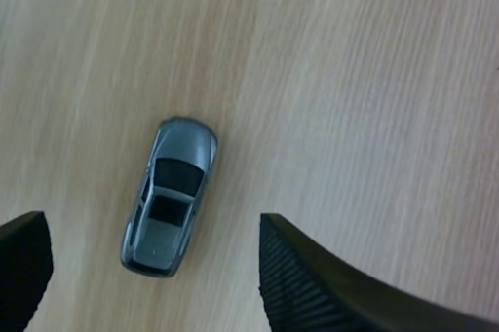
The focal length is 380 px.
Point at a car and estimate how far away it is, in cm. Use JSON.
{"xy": [159, 228], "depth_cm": 14.9}
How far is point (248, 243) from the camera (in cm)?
17.3
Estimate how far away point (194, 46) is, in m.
0.168
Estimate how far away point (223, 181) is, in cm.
17.1
